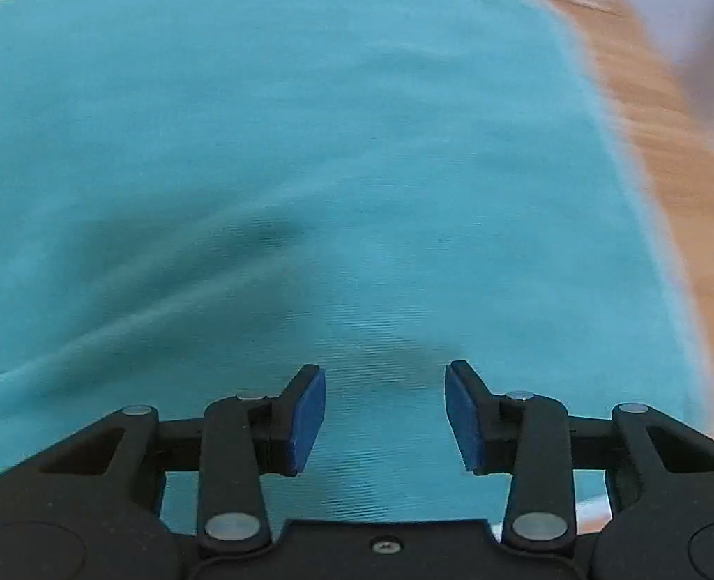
**Question:** If you stretched a string from the point at (49,201) straight to the point at (306,29), how long would it be? Tell me briefly.
**Answer:** 15.7 cm

**Question:** what depth is the point at (312,199) at
Answer in a sentence.
**Answer:** Its depth is about 20.9 cm.

**Question:** depth check: the point at (433,337) beyond the point at (136,47)?
**Answer:** Nope

**Question:** I want the depth gap: how far behind the point at (169,238) is the point at (306,29)? Tell me briefly.
**Answer:** Just about 6.0 cm.

